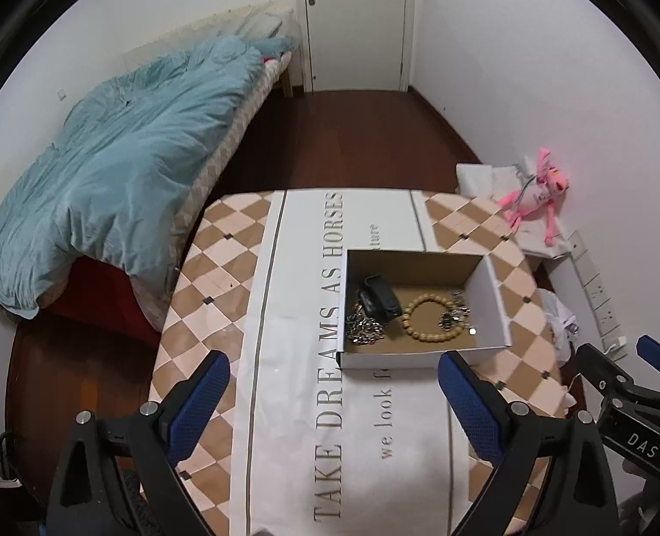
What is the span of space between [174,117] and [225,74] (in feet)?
1.335

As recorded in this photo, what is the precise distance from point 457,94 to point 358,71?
1.040 meters

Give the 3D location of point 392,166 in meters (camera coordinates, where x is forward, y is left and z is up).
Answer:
(1.252, -0.313, 0.517)

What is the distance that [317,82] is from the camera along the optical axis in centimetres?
191.6

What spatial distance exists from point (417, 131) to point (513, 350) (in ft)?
5.246

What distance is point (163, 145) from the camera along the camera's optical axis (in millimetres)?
389

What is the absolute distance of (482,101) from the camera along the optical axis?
982 millimetres

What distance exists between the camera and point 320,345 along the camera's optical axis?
30.3cm

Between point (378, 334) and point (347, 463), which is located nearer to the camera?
point (347, 463)

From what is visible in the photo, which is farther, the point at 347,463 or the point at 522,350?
the point at 522,350

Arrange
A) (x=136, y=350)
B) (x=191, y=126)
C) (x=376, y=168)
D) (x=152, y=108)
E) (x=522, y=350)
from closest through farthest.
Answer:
(x=522, y=350) < (x=191, y=126) < (x=152, y=108) < (x=136, y=350) < (x=376, y=168)

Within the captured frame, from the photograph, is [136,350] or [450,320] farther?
[136,350]

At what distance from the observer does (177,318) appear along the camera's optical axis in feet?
1.071

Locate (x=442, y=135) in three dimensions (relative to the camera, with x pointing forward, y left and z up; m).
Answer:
(1.474, -0.728, 0.870)

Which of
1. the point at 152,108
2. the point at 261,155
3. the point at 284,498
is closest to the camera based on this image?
the point at 284,498

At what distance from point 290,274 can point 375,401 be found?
0.198 metres

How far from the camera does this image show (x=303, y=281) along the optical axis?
1.163 ft

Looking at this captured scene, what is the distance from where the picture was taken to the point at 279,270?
1.201 feet

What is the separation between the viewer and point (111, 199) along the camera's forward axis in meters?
0.306

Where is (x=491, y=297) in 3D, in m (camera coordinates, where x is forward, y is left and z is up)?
(0.262, -0.184, -0.032)

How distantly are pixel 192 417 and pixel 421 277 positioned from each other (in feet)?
1.005

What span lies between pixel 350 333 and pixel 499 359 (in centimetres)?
19.8

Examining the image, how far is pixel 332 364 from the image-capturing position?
0.949 feet
